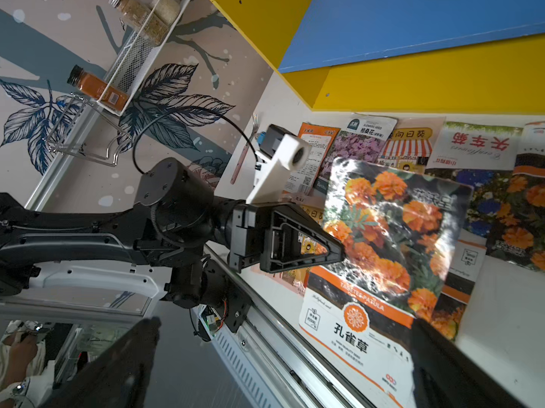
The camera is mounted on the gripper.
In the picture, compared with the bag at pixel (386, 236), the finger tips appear lower.
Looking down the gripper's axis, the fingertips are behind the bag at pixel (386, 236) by 11 centimetres.
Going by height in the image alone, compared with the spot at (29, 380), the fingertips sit higher.
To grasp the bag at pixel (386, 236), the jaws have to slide right.
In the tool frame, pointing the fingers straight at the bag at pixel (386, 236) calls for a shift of 9 centimetres right and 4 centimetres down.
